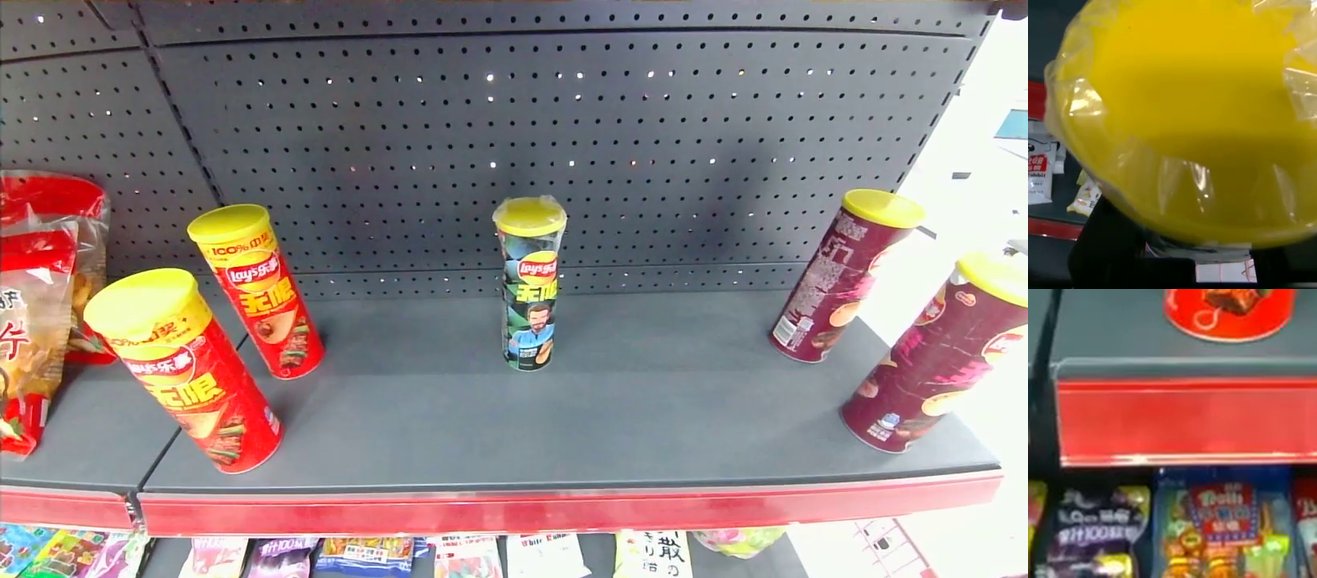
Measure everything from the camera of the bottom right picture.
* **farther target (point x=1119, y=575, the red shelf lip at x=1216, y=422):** point x=1119, y=575
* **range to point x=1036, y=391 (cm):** 28.1
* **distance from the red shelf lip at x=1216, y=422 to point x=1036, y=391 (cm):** 8.5
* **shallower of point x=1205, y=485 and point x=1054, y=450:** point x=1054, y=450
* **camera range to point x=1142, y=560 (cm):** 65.2
